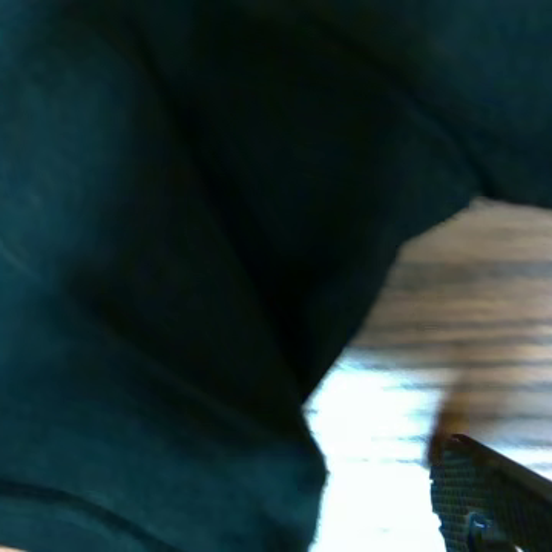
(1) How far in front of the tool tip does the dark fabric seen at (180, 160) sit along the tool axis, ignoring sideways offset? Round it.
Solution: 1 centimetre
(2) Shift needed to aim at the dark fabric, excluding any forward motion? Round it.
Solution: left by 0 centimetres / up by 5 centimetres
